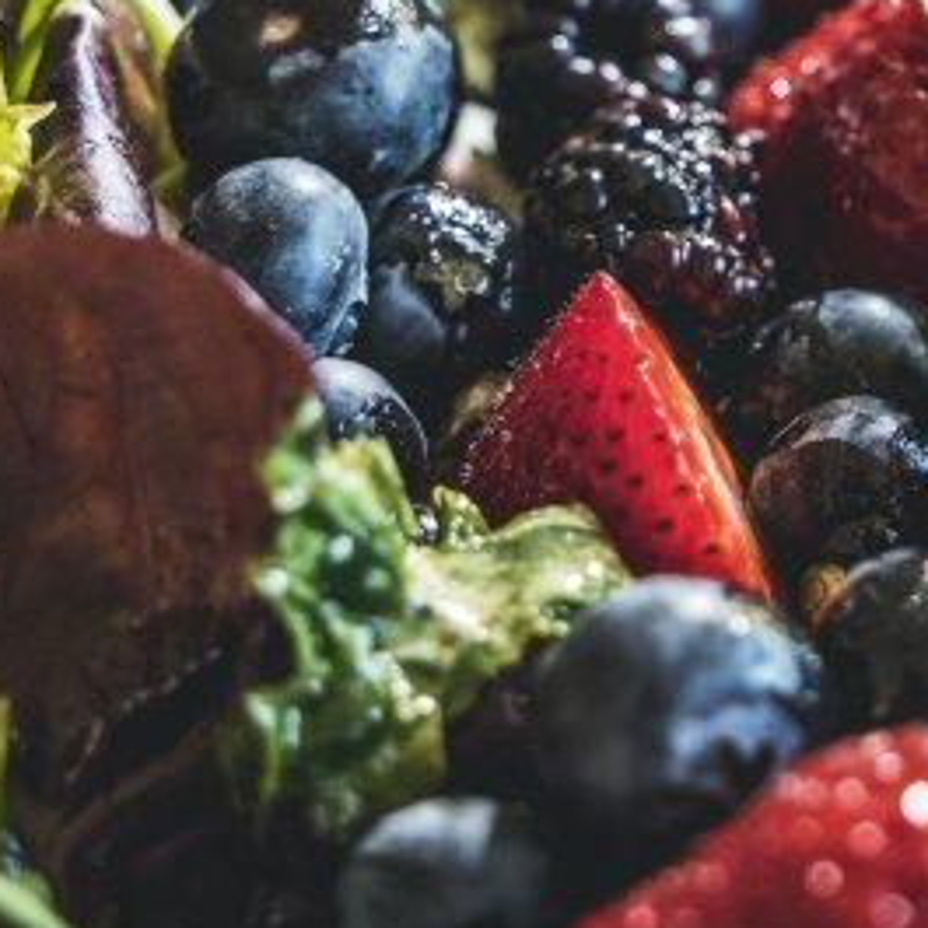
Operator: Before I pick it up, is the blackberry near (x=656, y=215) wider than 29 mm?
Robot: No
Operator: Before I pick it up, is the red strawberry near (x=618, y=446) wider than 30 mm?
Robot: No
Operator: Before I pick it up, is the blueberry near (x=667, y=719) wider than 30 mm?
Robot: No
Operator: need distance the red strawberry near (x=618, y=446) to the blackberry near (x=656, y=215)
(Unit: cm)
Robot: ~2.6 cm
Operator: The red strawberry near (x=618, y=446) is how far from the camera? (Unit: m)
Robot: Close to 0.251 m.
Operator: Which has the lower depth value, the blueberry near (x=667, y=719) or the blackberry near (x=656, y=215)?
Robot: I'd say the blueberry.
